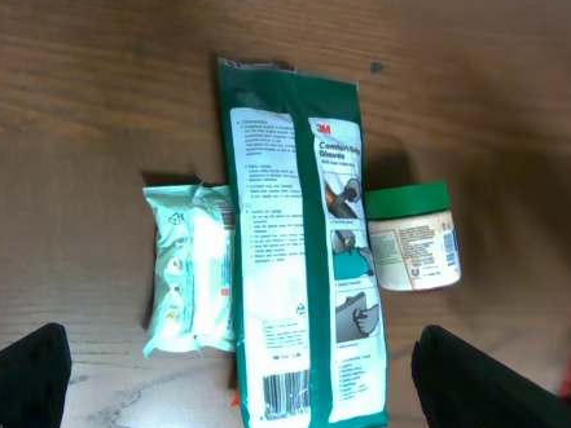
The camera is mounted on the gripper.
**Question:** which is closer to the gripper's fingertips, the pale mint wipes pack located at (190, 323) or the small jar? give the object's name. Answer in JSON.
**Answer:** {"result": "pale mint wipes pack"}

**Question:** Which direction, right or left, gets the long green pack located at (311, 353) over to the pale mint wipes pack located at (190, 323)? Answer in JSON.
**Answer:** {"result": "left"}

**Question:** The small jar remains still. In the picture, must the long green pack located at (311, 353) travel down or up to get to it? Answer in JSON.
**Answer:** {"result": "up"}

